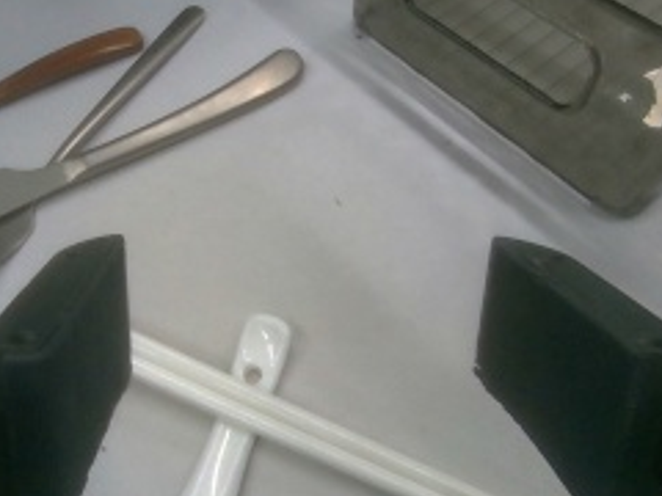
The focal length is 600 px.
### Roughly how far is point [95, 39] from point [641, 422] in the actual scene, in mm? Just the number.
277

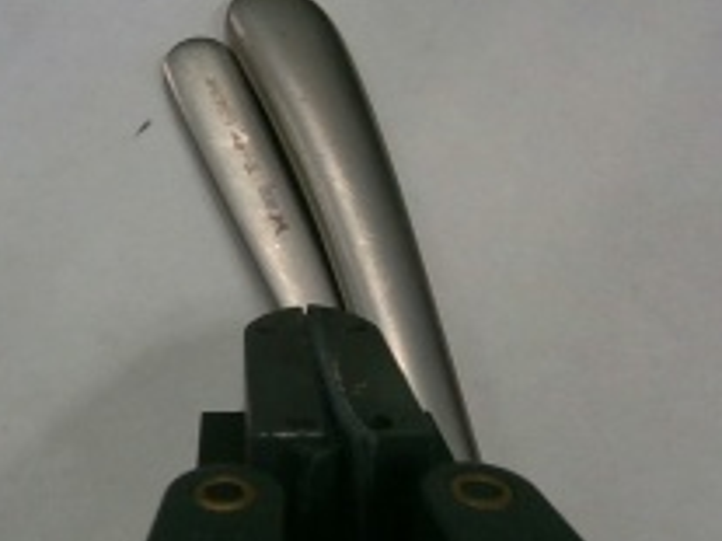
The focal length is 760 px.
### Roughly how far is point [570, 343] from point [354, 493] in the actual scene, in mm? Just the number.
72

